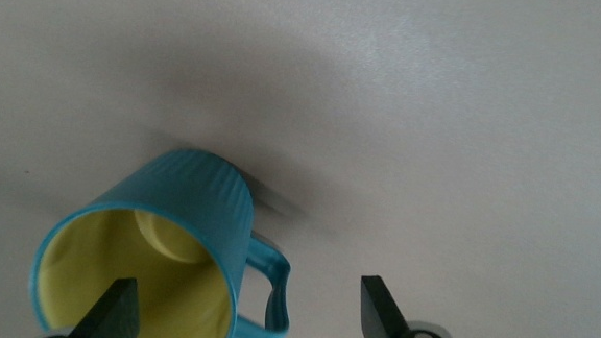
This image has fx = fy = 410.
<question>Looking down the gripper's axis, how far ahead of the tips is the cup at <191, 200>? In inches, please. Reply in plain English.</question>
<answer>The approach-axis offset between the TCP and the cup at <191, 200> is 0.4 inches.</answer>
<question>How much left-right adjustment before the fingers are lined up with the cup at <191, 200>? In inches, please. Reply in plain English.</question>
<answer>The TCP must translate sideways to align with the cup at <191, 200>, by 1.0 inches to the left.</answer>
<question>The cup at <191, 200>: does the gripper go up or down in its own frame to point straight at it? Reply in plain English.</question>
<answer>In the gripper's frame, the vertical direction toward the cup at <191, 200> is up.</answer>
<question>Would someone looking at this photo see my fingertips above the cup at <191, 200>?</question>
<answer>No.</answer>
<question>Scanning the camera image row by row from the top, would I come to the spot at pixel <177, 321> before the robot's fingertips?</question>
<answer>No.</answer>
